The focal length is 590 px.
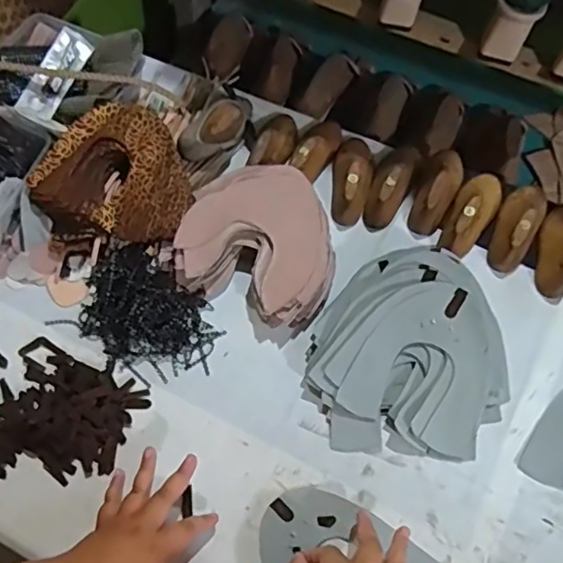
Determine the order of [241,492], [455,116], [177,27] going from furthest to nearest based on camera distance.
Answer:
[177,27] → [455,116] → [241,492]

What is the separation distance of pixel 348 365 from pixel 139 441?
0.815 ft

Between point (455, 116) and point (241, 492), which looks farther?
point (455, 116)

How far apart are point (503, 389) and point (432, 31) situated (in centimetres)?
48.2

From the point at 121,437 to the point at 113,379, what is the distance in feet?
0.230

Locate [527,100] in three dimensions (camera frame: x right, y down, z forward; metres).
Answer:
(0.436, -0.320, 1.188)

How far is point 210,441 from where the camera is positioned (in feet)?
2.095

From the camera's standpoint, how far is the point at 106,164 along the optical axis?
74.0 centimetres

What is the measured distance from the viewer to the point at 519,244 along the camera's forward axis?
29.95 inches

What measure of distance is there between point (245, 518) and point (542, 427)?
351mm

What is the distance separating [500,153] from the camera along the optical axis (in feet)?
3.039

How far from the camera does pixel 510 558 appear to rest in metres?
0.608

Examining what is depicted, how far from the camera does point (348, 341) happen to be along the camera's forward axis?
2.182ft

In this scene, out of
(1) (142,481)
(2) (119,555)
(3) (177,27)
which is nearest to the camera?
(2) (119,555)

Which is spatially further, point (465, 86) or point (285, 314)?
point (465, 86)

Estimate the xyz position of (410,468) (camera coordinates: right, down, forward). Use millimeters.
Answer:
(138, 207, 646)

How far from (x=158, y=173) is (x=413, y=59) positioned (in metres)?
0.654

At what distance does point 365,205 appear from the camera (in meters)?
0.810

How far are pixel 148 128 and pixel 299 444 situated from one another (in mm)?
432

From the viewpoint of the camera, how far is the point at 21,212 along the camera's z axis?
2.355 feet

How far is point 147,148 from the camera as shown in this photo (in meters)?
0.737

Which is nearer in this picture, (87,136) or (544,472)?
(544,472)

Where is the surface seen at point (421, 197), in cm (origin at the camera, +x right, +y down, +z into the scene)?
(17.4, -10.2, 80.4)
